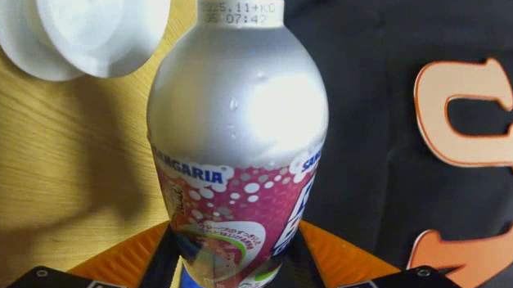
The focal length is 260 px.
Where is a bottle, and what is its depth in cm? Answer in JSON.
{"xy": [237, 96], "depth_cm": 7.0}
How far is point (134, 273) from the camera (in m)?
0.084
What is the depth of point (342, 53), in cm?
59.3
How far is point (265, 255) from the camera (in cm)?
10.4
